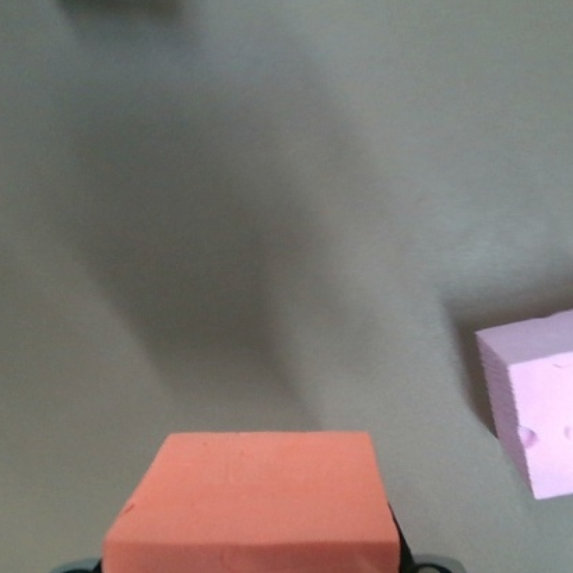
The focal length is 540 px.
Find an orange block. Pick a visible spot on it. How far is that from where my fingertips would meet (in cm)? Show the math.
Where the fingertips would meet: at (266, 520), depth: about 16.4 cm
Orange block: at (253, 541), depth: about 11.1 cm
Forward = object depth - fingertip depth = 11.1 - 16.4 = -5.3 cm
Right of the fingertips: about 0.1 cm
Down from the fingertips: about -1.5 cm
Straight-line distance = sqrt(forward^2 + right^2 + down^2) = sqrt((-5.3)^2 + 0.1^2 + (-1.5)^2) = 5.5 cm
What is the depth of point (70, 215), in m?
0.27
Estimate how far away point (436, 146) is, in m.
0.25
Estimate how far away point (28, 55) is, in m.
0.26
